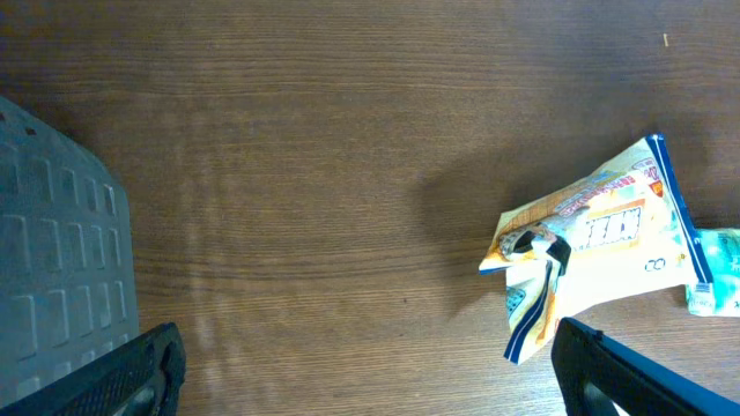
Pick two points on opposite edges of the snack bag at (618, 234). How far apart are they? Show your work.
Real size ≈ 16.8 cm
Edges: (506, 282), (685, 206)
Size in the image = √((685 − 506)² + (282 − 206)²) = 194 px
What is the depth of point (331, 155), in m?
0.332
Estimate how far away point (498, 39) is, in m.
0.359
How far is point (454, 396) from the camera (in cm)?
31.8
